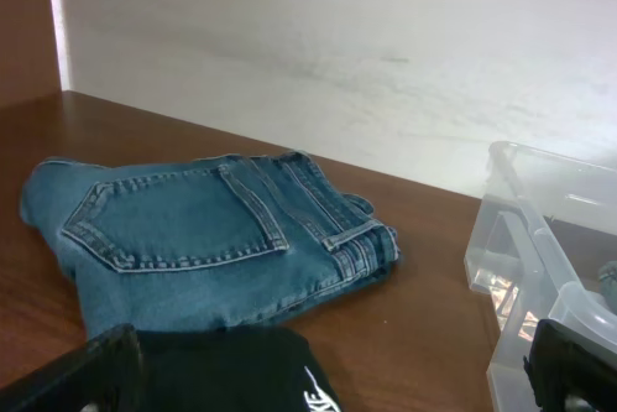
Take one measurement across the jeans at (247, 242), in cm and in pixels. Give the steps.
True size ≈ 28.0 cm
Endpoints: (50, 247), (394, 239)
Size in the image = √((394 - 50)² + (247 - 239)²) = 344 px
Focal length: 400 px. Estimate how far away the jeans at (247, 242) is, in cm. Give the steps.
Depth = focal length · true size / size in the image = 400 · 28.0 / 344 = 32.6 cm
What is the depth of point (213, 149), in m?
0.588
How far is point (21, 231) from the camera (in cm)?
36.3
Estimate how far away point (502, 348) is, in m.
0.326
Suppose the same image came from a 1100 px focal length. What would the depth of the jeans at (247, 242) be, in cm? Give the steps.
Depth = focal length · true size / size in the image = 1100 · 28.0 / 344 = 89.5 cm
